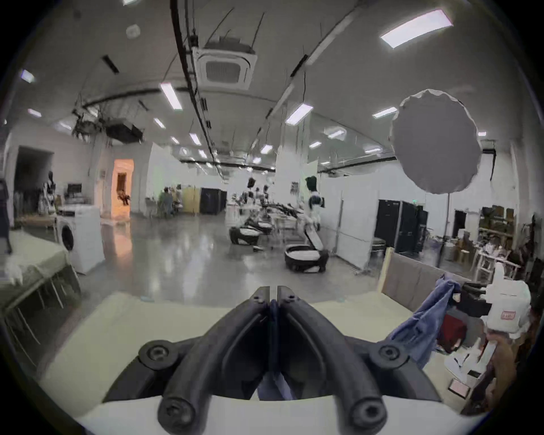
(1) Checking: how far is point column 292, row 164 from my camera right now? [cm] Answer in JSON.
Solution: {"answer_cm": 585.4}
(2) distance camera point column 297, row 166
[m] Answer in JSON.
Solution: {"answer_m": 5.885}
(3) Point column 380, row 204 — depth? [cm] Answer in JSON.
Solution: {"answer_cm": 386.2}
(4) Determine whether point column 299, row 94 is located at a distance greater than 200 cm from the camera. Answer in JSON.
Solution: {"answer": true}
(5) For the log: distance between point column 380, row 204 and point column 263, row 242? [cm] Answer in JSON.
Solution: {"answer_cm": 341.3}
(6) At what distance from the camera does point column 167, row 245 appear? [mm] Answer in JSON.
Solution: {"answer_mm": 2996}
